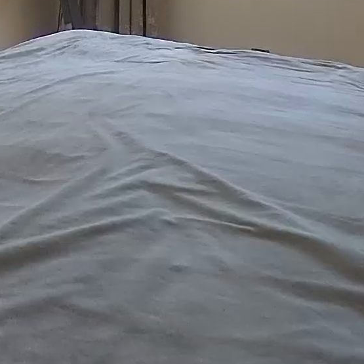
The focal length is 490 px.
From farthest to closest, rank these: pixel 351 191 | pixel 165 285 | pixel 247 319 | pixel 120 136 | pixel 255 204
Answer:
1. pixel 120 136
2. pixel 351 191
3. pixel 255 204
4. pixel 165 285
5. pixel 247 319

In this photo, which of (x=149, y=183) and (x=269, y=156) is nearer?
(x=149, y=183)

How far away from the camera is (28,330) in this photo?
235 mm

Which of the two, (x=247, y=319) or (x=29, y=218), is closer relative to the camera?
(x=247, y=319)

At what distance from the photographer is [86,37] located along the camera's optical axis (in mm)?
1344

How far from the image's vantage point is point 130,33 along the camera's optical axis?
2.333 m

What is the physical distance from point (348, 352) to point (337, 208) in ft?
0.592

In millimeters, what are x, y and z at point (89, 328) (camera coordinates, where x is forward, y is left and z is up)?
(240, 48, -73)

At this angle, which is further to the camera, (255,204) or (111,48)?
(111,48)

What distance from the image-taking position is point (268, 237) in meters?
0.334

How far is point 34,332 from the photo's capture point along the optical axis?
0.769ft

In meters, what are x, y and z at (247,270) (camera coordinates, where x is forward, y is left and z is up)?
(0.296, -0.040, -0.054)

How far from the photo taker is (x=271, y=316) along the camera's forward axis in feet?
0.834

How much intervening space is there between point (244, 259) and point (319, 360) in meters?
0.098

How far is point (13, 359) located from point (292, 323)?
14.6 centimetres

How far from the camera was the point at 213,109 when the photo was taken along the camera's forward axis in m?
0.680

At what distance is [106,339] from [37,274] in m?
0.077

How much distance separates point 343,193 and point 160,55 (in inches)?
32.71

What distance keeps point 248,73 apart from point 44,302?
2.647ft

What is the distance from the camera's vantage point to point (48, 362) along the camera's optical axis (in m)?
0.215

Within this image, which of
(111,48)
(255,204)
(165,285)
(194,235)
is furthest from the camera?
(111,48)

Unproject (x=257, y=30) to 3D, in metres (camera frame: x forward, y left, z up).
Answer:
(2.295, -0.348, 0.748)

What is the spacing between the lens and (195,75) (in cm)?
93.0
